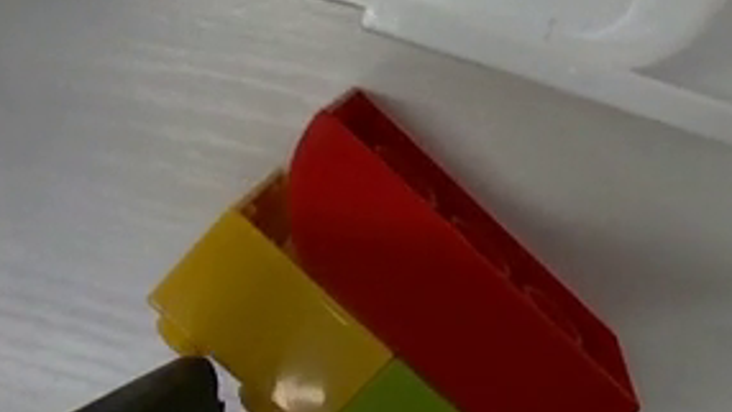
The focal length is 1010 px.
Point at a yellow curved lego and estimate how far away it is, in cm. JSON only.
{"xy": [236, 303], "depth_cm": 14.3}
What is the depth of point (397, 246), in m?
0.141
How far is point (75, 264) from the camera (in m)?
0.171
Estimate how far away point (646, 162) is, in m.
0.168
